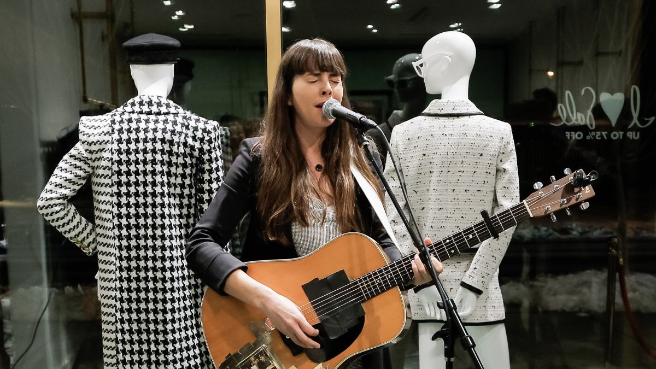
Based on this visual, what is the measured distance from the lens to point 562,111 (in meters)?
2.96

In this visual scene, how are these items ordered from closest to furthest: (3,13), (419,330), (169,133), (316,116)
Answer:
(316,116) < (169,133) < (419,330) < (3,13)

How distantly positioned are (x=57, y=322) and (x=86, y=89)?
4.44 ft

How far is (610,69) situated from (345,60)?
156 cm

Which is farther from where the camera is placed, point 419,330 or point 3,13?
point 3,13

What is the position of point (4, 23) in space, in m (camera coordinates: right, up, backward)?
(-1.77, 0.88, -2.82)

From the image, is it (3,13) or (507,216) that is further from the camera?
(3,13)

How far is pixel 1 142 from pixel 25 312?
994 millimetres

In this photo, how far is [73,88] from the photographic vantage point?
9.29 ft

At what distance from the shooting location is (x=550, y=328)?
3135mm

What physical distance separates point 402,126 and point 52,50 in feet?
6.55

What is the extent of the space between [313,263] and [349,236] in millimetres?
134

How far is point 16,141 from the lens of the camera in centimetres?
290

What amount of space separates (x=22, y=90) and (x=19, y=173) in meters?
0.46

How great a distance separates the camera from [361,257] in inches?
60.5

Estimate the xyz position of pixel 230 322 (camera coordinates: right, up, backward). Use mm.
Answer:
(-289, -411, -1533)

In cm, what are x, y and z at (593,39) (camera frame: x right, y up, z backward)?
(154, 84, -299)

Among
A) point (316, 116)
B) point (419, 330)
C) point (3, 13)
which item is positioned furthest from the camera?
point (3, 13)

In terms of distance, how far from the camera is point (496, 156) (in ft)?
6.71

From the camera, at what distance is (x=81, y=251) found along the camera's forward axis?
2898 millimetres

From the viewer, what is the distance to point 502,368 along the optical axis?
209 centimetres

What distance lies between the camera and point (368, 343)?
1.51 meters

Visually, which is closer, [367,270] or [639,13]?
[367,270]
